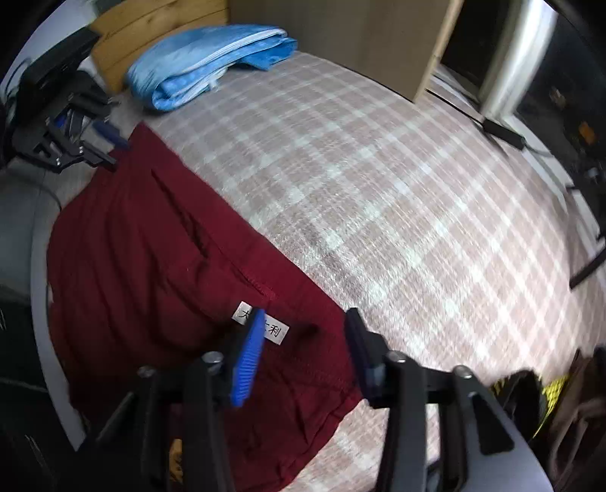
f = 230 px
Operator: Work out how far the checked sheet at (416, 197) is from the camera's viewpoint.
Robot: Approx. 0.186 metres.
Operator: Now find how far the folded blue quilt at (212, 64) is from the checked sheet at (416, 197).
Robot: Approx. 0.316 metres.
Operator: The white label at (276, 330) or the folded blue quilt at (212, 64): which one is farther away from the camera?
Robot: The folded blue quilt.
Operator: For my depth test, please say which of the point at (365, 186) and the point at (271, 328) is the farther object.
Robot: The point at (365, 186).
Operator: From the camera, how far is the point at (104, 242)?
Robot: Approx. 0.158 metres.
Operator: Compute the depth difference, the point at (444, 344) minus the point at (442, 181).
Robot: Approx. -0.057 metres.
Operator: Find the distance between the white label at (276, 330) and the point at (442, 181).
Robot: Approx. 0.205 metres.
